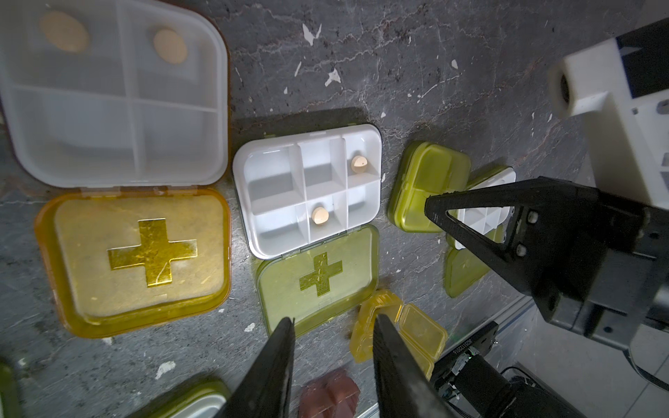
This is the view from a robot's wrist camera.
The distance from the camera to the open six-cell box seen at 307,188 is fourteen centimetres.
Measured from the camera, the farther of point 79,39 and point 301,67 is point 301,67.
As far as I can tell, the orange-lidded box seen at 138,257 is twelve centimetres from the camera.
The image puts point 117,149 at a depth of ten centimetres.
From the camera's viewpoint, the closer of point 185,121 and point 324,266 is point 185,121.
